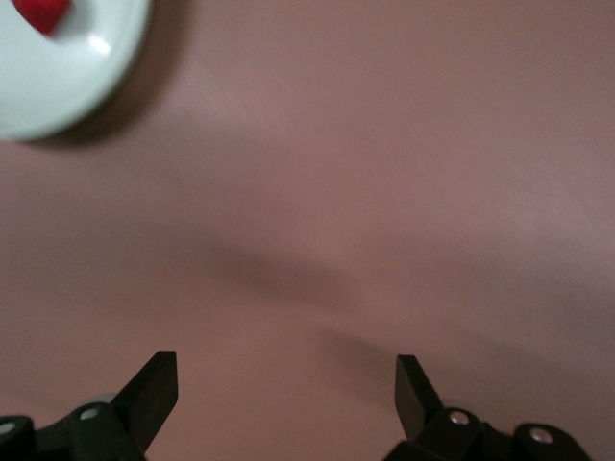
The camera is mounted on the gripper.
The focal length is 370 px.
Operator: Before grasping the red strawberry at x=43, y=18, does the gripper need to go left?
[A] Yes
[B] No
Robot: A
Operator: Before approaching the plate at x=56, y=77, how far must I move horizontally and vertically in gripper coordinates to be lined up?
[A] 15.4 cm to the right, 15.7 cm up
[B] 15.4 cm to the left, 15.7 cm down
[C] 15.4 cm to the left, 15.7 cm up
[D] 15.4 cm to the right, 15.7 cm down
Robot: C
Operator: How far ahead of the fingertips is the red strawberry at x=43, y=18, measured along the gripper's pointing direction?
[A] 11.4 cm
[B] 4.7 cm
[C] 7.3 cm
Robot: C
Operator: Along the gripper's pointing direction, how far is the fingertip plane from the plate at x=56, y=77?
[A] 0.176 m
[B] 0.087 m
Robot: B
